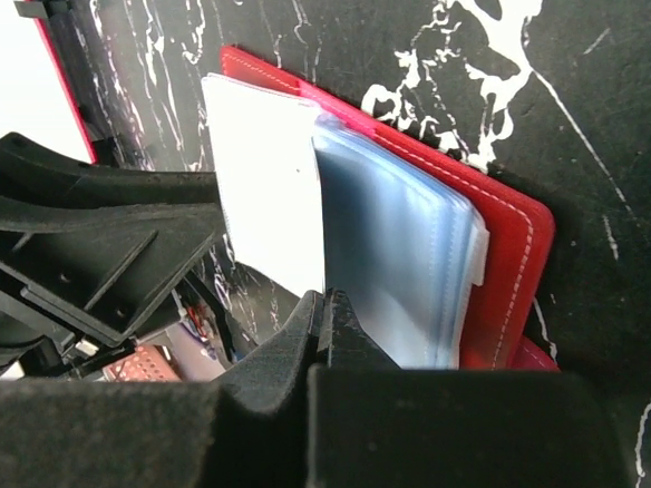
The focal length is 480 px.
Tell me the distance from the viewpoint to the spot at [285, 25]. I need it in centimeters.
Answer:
16.2 cm.
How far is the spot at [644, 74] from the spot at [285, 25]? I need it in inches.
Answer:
4.6 in.
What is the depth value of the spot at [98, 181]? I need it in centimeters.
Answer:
24.8 cm.
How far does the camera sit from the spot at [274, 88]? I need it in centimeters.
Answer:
17.9 cm.
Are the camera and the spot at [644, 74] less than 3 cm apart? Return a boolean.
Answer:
False
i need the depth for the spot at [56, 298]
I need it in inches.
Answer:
8.3 in.
